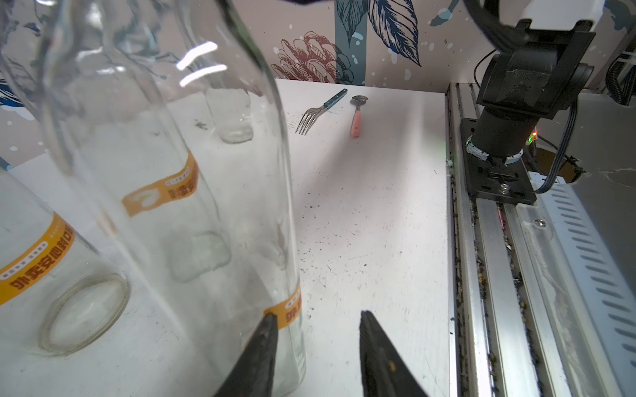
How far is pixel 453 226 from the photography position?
266mm

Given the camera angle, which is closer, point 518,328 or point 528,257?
point 518,328

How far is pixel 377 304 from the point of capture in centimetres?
20.5

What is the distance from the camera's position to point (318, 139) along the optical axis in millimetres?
411

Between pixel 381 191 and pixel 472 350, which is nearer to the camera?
pixel 472 350

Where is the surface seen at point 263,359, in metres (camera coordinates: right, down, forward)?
(-0.017, 0.050, 0.072)

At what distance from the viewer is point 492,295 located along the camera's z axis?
207 mm

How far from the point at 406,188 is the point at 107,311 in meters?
0.356

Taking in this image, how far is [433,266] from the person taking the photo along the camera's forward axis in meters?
0.230

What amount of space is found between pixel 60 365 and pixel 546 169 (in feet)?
1.916

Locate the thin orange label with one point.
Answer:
[289, 309]

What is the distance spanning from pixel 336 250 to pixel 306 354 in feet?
0.315

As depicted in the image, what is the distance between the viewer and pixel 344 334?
188 millimetres

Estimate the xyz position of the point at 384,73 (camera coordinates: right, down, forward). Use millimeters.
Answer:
(185, -311, 612)

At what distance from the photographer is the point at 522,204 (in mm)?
275

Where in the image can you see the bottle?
(254,192)

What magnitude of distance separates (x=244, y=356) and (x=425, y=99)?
575 mm

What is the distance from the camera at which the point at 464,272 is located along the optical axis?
226 millimetres

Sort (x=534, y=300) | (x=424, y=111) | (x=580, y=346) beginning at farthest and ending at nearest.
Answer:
(x=424, y=111), (x=534, y=300), (x=580, y=346)
